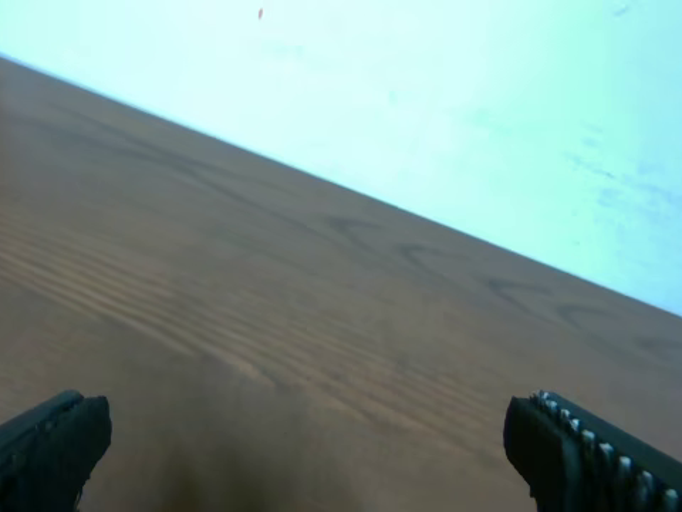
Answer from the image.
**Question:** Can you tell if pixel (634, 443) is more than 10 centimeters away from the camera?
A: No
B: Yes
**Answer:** A: No

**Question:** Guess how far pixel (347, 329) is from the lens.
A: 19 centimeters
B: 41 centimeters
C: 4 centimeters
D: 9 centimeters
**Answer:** B: 41 centimeters

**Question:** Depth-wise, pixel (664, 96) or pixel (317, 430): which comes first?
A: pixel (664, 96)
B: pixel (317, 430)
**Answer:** B: pixel (317, 430)

